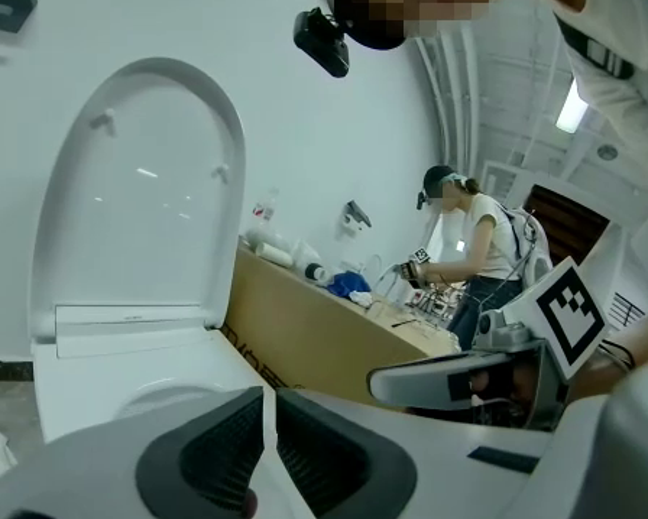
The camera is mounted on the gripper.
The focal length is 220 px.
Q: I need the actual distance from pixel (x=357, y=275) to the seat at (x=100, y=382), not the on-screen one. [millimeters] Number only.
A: 597
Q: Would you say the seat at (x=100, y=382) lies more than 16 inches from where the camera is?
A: no
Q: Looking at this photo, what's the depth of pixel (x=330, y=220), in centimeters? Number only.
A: 128.0
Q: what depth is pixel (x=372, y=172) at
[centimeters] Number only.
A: 150.8
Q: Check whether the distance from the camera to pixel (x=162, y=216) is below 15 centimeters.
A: no
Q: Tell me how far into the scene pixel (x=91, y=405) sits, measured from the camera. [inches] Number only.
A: 5.5
